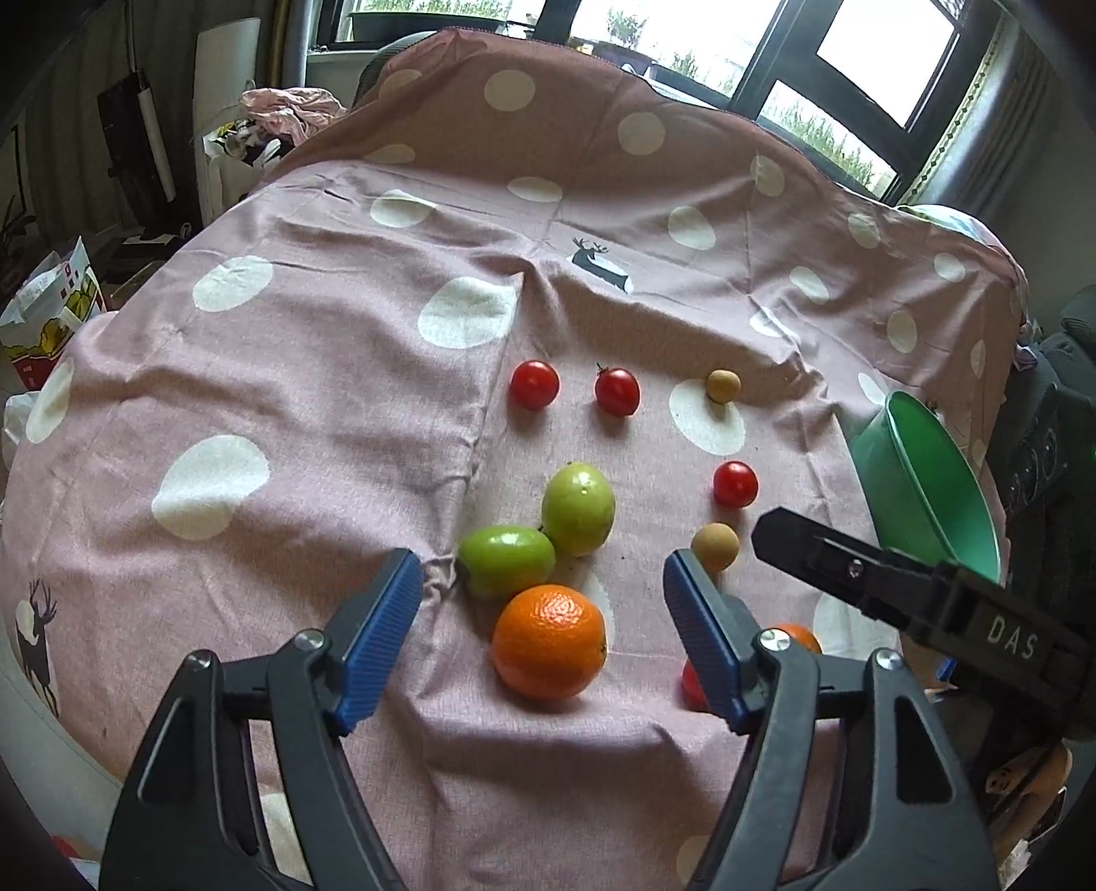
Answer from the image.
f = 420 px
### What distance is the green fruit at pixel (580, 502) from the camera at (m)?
The distance between the lens and the green fruit at pixel (580, 502) is 0.182 meters.

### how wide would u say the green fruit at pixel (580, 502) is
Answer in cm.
The width of the green fruit at pixel (580, 502) is 3.2 centimeters.

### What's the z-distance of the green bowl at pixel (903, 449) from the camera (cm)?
Relative to the camera, the green bowl at pixel (903, 449) sits at a depth of 21.1 centimeters.

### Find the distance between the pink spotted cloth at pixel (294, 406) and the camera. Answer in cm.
From where the picture was taken, the pink spotted cloth at pixel (294, 406) is about 19.8 centimeters away.

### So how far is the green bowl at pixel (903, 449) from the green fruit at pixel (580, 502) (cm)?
Straight-line distance, the green bowl at pixel (903, 449) to the green fruit at pixel (580, 502): 23.1 centimeters.

